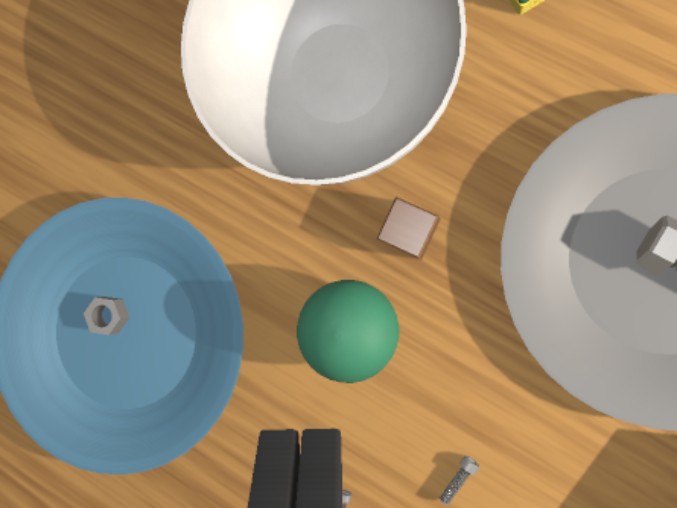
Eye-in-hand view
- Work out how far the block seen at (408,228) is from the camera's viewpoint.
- 40.6 centimetres.
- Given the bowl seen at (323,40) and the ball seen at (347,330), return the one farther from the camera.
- The bowl.
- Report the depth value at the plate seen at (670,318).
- 39.9 centimetres.
